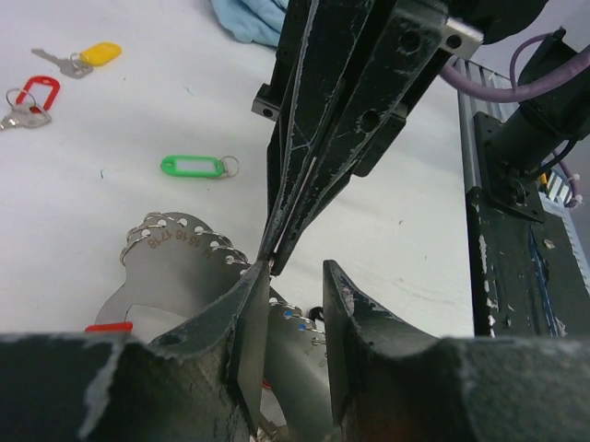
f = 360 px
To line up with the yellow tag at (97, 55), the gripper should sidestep left.
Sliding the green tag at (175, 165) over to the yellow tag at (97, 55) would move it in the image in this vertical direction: up.
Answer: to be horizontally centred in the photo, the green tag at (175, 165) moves right.
